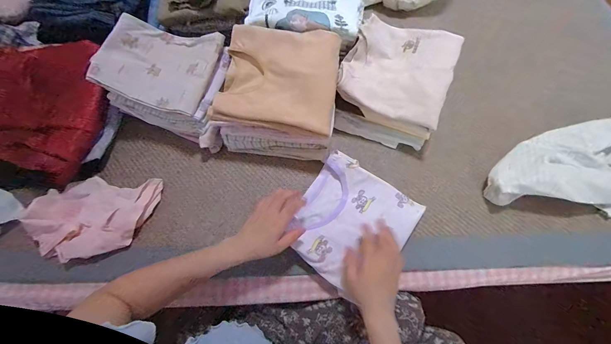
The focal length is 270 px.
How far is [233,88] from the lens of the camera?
1.790ft

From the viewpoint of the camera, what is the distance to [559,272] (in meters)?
0.51

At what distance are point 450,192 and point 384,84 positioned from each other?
0.869 feet

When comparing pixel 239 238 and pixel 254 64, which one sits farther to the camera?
pixel 254 64

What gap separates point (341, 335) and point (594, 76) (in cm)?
93.7

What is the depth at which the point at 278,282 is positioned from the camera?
0.51m

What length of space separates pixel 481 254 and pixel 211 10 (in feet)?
2.61

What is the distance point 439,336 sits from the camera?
496 mm

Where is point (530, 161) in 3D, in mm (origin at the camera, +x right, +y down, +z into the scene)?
(437, -21, 522)

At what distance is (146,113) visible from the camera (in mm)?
599

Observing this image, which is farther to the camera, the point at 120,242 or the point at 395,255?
the point at 120,242

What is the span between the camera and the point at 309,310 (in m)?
0.50

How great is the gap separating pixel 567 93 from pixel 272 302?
0.93 meters

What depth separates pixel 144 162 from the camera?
608 millimetres

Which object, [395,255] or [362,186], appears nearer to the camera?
[395,255]

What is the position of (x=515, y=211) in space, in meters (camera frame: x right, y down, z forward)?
(0.415, 0.078, 0.534)

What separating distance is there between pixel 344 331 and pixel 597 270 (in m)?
0.49

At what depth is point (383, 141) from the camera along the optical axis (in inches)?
23.73

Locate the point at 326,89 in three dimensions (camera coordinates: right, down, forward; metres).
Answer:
(0.043, -0.169, 0.551)

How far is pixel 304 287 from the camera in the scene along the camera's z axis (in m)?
0.51

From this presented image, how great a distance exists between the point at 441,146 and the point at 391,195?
18.4cm
